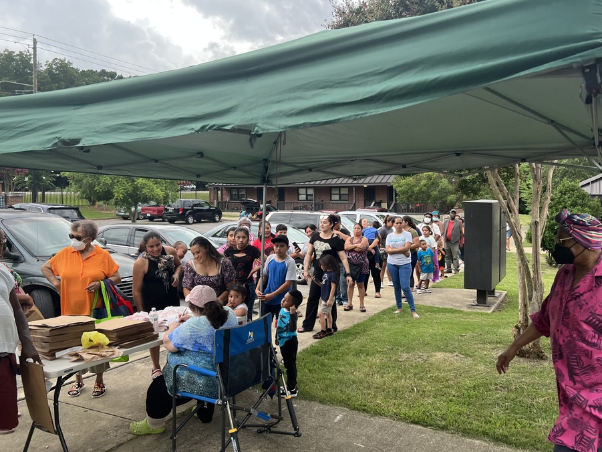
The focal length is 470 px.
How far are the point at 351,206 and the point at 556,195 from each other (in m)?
23.6

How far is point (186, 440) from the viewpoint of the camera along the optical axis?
3852mm

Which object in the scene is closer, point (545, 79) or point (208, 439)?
point (545, 79)

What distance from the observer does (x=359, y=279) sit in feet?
28.5

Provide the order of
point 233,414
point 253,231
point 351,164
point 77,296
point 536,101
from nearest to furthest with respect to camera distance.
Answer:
point 536,101, point 233,414, point 77,296, point 351,164, point 253,231

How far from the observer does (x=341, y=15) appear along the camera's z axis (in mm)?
22937

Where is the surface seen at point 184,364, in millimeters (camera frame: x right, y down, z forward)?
(-886, 1045, 3552)

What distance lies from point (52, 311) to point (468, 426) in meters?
5.73

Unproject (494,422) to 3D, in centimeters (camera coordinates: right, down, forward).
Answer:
(168, 171, 410)

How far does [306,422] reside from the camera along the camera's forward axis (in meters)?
4.19

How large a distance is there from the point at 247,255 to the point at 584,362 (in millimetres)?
4404

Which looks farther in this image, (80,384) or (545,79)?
(80,384)

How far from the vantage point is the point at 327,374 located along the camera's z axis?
529 centimetres

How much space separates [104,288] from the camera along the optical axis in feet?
14.9

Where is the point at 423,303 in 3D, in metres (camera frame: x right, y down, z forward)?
(2.47, 1.56, 9.45)

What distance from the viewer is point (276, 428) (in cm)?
407

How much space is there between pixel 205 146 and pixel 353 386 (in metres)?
2.92

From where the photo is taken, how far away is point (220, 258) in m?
5.03

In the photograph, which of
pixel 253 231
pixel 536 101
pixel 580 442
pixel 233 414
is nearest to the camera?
pixel 580 442

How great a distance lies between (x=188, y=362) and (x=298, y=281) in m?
8.47

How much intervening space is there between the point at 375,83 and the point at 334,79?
236mm

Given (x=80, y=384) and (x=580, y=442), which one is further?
(x=80, y=384)

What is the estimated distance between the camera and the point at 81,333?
359 centimetres
